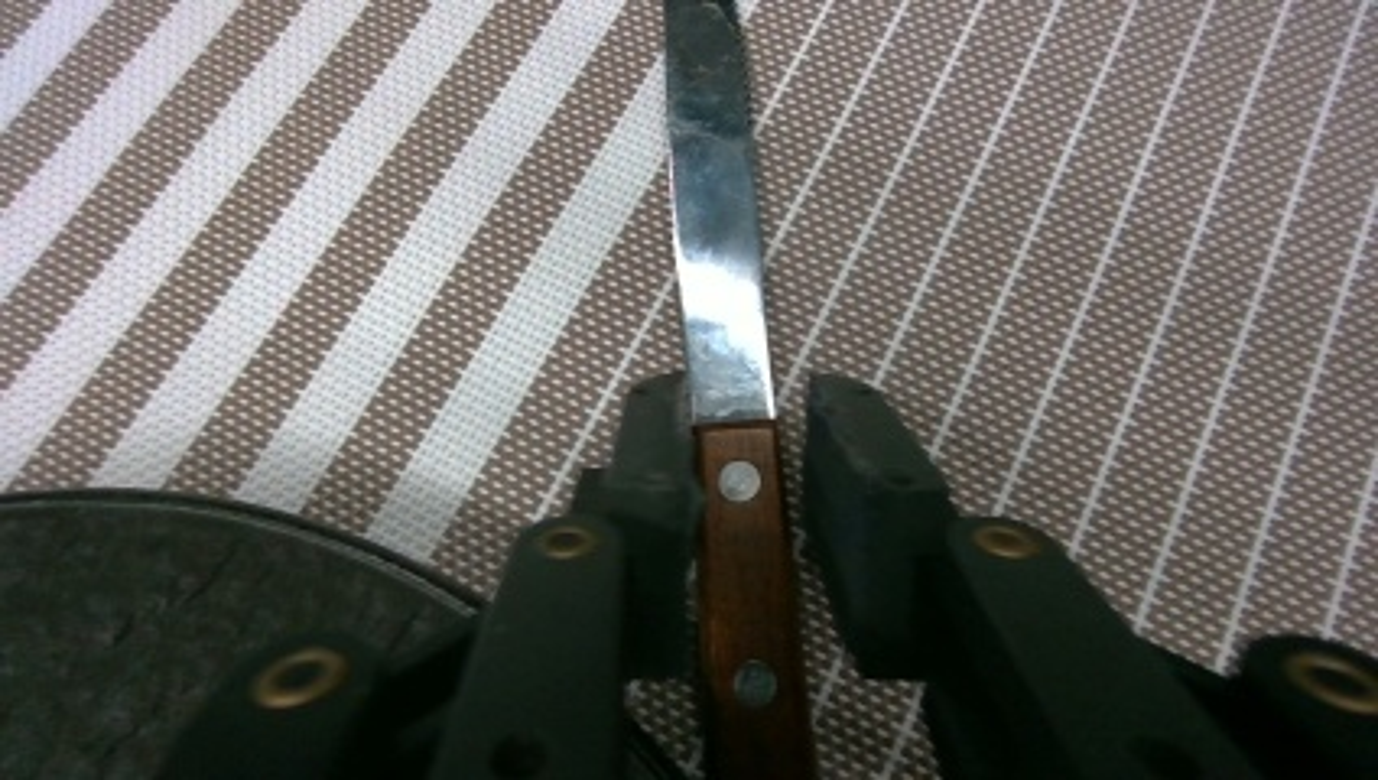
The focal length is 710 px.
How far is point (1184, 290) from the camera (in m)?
0.12
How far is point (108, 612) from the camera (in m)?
0.09
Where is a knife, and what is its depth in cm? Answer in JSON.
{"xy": [749, 602], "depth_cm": 8.3}
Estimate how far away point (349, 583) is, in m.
0.09
